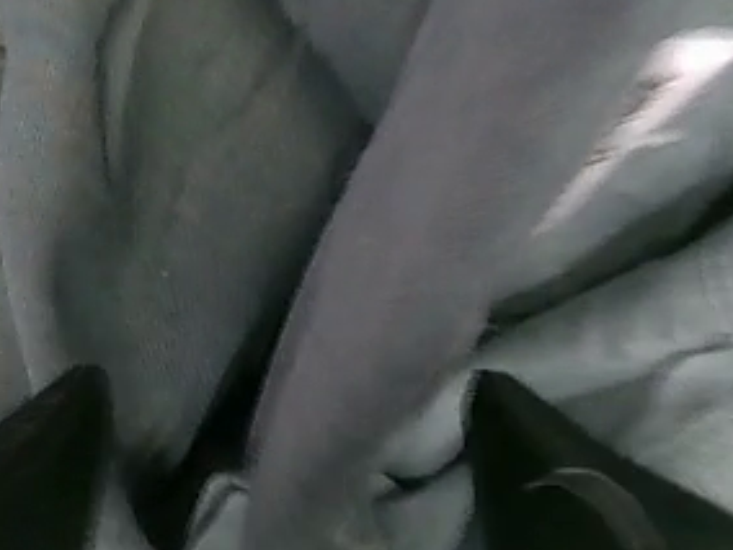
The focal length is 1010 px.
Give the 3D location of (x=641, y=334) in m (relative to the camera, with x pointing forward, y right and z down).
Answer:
(0.160, 0.043, 0.009)

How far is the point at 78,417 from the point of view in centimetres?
12.6

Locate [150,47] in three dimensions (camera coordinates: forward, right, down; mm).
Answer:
(182, -40, -42)

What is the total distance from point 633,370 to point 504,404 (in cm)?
4.2

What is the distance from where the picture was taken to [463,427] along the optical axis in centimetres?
19.2

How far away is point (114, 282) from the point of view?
0.171m

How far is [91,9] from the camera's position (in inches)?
7.06

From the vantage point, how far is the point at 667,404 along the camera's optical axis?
0.167 m

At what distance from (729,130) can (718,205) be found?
1.6cm

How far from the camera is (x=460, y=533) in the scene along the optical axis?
18.9 cm

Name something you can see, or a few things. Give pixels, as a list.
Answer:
- grey shirt (254, 34)

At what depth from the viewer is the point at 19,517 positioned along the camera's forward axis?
99 mm

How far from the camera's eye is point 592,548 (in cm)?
9.1
